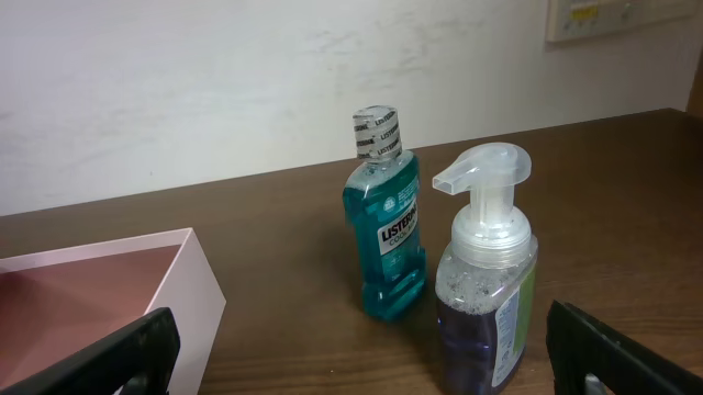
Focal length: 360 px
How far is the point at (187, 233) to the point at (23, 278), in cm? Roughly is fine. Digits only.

16

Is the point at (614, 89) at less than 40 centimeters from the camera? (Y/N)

N

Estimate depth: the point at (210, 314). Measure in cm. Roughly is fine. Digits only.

33

